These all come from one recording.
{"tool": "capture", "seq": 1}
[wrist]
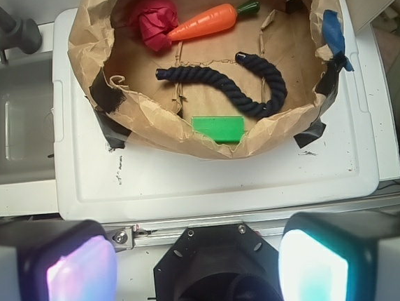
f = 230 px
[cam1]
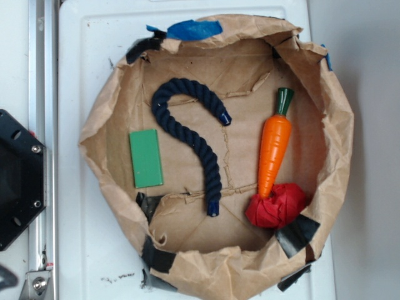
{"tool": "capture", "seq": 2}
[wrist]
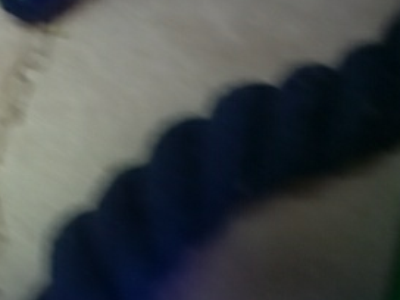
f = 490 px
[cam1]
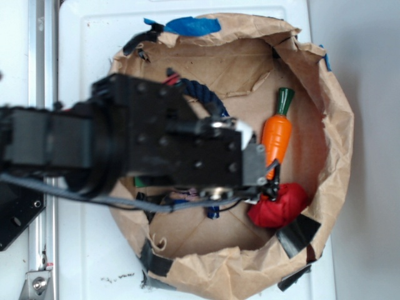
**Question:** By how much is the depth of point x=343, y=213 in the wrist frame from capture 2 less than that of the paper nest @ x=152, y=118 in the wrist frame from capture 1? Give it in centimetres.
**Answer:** 8.6 centimetres

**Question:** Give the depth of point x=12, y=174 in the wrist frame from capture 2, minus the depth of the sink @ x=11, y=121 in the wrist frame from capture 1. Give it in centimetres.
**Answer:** -25.4 centimetres

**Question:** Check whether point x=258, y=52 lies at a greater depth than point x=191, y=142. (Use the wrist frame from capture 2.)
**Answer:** yes

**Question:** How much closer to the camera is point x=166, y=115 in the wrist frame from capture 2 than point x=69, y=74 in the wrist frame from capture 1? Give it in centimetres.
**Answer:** 21.1 centimetres

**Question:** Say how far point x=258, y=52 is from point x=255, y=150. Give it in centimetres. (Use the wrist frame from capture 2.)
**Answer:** 2.6 centimetres

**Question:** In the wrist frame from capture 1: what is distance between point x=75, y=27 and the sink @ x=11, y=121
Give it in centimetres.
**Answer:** 24.0 centimetres

